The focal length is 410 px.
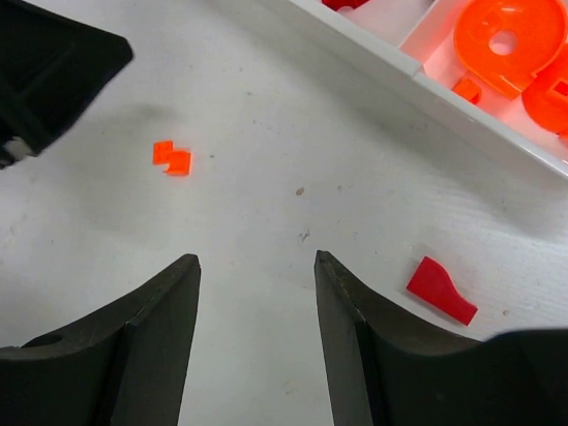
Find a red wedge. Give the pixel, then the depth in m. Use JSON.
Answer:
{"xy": [442, 291], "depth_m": 0.197}

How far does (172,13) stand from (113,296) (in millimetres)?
221

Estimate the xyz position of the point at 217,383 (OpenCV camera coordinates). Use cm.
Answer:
(-4.1, 10.5, 25.2)

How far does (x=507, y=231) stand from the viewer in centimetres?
20.2

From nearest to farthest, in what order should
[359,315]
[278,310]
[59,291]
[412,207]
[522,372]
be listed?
[522,372] → [359,315] → [412,207] → [278,310] → [59,291]

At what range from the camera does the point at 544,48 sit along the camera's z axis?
0.619 ft

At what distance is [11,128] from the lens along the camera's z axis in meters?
0.161

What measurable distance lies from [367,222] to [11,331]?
0.309 meters

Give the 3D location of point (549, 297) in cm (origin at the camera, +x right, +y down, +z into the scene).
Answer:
(12.3, 3.9, 19.1)

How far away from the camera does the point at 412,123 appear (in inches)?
8.97

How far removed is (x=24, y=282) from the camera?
0.337m

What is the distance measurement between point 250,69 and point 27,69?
0.141m

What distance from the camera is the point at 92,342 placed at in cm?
7.0

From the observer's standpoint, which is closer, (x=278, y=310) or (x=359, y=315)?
(x=359, y=315)

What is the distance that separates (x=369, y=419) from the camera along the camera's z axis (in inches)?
2.66

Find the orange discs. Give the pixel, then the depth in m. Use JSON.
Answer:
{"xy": [510, 30], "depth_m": 0.197}

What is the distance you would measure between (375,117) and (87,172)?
23.1cm

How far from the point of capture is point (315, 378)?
229mm

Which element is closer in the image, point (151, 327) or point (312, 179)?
point (151, 327)
